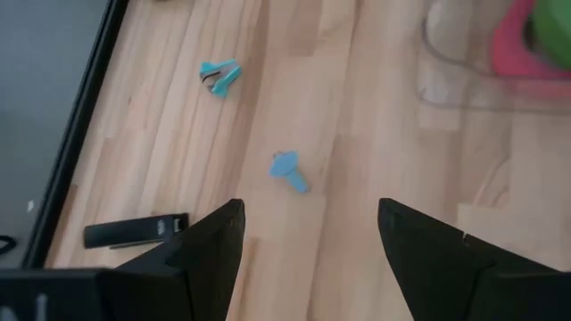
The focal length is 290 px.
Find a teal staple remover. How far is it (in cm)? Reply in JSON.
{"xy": [220, 74], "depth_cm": 39.8}
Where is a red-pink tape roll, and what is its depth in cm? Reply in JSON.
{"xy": [538, 79], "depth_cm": 29.2}
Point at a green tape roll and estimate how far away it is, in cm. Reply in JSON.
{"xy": [554, 38], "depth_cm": 25.0}
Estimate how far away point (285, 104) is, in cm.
37.9
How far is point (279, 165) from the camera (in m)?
0.32
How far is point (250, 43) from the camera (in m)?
0.41
